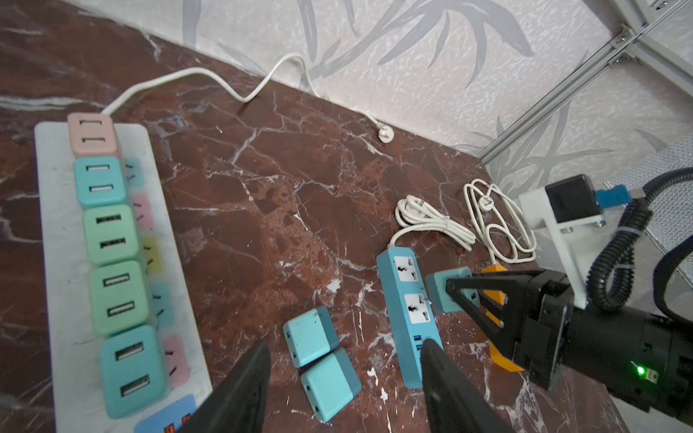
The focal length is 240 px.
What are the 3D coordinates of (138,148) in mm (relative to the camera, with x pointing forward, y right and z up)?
(247, -210, 63)

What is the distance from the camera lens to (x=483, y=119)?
68.5cm

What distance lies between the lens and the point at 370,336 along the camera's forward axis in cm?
29.9

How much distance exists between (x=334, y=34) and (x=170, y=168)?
1.196ft

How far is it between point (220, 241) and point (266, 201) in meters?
0.078

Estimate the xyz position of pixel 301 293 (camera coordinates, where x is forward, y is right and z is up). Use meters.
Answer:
(0.284, -0.051, -0.087)

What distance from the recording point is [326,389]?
0.225m

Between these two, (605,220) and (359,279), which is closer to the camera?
(605,220)

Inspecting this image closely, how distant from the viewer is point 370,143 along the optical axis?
510mm

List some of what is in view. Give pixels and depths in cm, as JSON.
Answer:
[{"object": "teal plug", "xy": [437, 287], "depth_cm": 27.7}]

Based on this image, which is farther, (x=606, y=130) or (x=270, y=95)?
(x=606, y=130)

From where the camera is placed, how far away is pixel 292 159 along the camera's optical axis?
38.2 centimetres

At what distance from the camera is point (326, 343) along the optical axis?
0.802 ft

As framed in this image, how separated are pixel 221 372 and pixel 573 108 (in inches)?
34.94

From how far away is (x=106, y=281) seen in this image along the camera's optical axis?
0.150 m

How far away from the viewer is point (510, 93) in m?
0.627

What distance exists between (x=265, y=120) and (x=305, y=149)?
7.8 cm

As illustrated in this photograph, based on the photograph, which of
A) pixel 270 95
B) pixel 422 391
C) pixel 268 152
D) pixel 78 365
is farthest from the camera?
pixel 270 95
